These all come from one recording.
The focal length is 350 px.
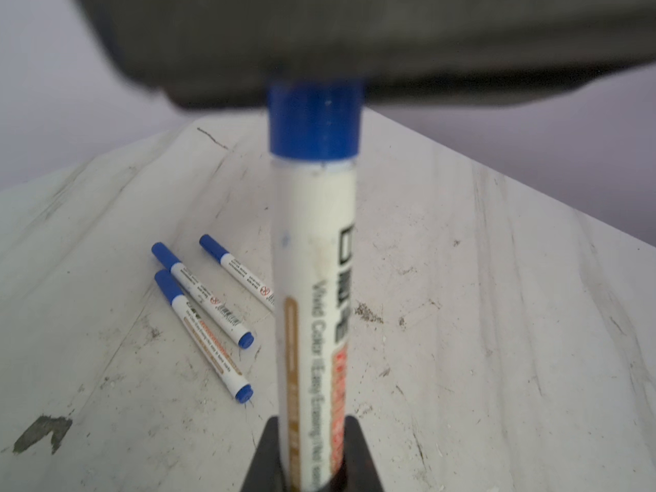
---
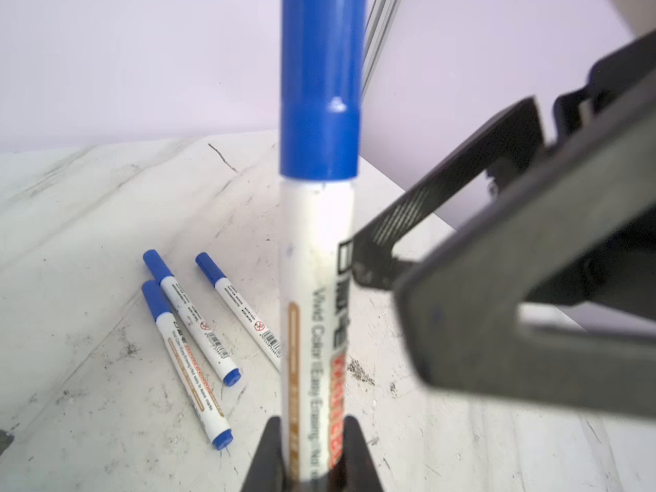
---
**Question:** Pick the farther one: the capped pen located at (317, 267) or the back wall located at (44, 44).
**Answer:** My answer is the back wall.

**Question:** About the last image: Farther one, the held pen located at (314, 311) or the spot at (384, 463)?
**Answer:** The more distant is the spot at (384, 463).

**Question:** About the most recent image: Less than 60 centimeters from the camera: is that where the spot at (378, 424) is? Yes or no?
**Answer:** Yes

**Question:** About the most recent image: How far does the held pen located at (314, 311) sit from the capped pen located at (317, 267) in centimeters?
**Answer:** About 0.7 centimeters apart.

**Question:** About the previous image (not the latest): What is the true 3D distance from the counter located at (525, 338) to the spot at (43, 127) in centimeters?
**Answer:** They're about 54.4 centimeters apart.

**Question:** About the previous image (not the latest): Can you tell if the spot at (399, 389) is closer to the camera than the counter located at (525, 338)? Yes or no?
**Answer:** Yes

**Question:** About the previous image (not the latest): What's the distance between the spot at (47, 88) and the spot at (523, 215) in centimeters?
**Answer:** About 58.3 centimeters apart.

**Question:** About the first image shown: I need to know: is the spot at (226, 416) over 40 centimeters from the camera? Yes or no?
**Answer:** No

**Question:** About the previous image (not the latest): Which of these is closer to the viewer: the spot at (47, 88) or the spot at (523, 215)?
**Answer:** Going with the spot at (47, 88).

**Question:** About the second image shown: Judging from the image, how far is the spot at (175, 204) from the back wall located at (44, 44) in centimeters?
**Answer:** Estimated: 18.1 centimeters.

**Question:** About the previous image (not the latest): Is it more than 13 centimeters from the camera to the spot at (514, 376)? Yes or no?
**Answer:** Yes

